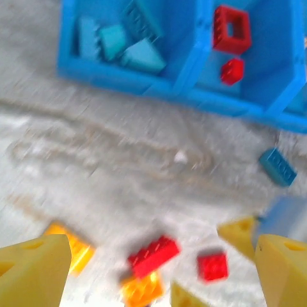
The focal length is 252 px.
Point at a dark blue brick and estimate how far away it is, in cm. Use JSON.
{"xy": [278, 166], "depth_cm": 41.7}
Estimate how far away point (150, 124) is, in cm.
36.6
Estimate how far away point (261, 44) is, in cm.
40.5
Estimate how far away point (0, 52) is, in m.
0.307
